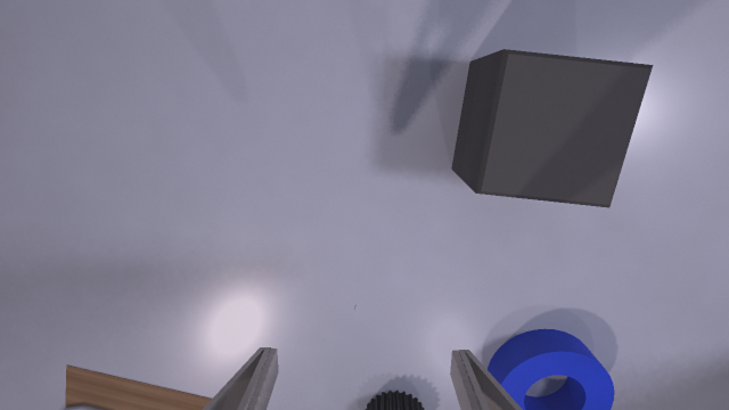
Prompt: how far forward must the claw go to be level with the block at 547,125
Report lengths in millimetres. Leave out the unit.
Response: 33

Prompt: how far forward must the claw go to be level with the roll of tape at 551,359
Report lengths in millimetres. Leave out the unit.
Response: 65

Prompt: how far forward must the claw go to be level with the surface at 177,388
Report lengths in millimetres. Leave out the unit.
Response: 90

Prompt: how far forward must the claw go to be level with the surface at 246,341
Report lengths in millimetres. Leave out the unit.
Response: 88

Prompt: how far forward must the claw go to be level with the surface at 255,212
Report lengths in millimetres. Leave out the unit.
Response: 87

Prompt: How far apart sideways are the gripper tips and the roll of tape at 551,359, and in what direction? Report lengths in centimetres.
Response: right 9.5

